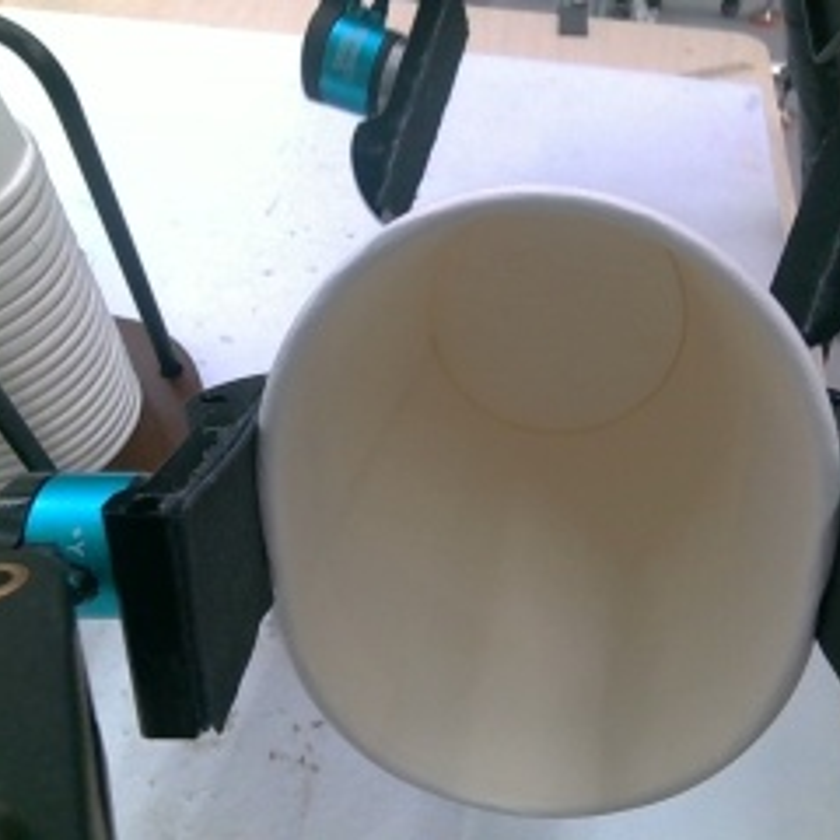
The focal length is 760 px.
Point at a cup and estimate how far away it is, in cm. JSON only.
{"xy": [551, 526], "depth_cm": 12.9}
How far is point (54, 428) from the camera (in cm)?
22.2
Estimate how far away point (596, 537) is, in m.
0.124
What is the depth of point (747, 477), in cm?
9.5
